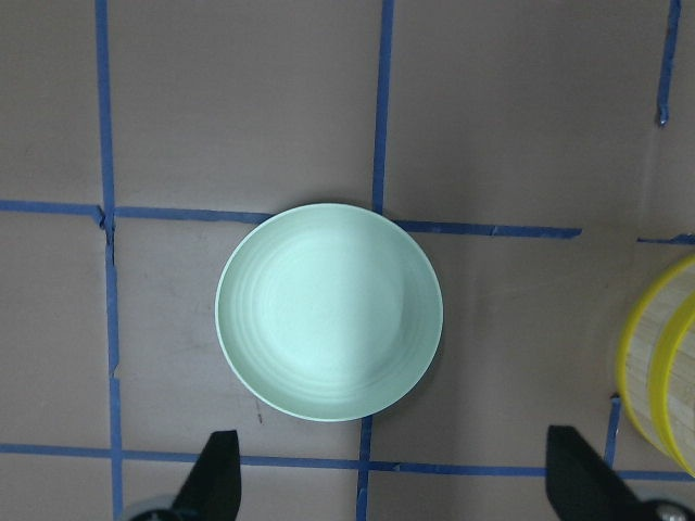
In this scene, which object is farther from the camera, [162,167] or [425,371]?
[425,371]

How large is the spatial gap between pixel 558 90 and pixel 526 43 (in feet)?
0.162

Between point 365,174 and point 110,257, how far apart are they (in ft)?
0.802

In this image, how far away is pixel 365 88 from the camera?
1.438 feet

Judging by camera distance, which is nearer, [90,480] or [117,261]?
[117,261]

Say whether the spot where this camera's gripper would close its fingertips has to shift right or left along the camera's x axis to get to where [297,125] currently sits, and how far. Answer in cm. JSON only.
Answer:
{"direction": "left", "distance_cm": 5.9}

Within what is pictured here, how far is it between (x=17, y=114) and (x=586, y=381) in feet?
1.885

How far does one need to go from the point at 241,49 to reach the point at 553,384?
42.0 cm

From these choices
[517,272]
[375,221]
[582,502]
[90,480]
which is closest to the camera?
[582,502]

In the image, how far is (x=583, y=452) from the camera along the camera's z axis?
130 mm

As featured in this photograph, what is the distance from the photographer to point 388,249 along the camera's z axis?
1.478 ft

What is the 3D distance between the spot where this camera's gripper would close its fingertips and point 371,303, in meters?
0.306

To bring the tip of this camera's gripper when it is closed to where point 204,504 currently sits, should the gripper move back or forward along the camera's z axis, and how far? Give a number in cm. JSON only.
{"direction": "back", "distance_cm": 4.7}

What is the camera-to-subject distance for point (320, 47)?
432 millimetres

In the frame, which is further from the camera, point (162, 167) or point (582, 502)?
point (162, 167)

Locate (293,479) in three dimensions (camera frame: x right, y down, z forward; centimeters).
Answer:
(-5.6, 21.5, 49.8)

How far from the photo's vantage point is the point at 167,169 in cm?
44.8

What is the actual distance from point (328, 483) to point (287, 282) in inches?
8.18

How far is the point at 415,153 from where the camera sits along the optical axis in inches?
17.63

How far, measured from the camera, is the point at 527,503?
505 millimetres

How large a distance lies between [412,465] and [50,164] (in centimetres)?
43.8

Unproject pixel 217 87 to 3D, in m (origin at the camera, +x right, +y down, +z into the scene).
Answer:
(-0.115, -0.152, 0.437)

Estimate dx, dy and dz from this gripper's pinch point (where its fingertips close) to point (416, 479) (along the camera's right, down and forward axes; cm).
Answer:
(5.3, 15.8, 34.0)

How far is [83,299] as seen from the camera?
466 mm

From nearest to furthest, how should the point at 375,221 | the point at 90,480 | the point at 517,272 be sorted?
1. the point at 375,221
2. the point at 517,272
3. the point at 90,480

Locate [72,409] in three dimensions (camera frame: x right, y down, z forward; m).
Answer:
(-0.267, 0.142, 0.483)

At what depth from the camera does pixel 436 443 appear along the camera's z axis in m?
0.493
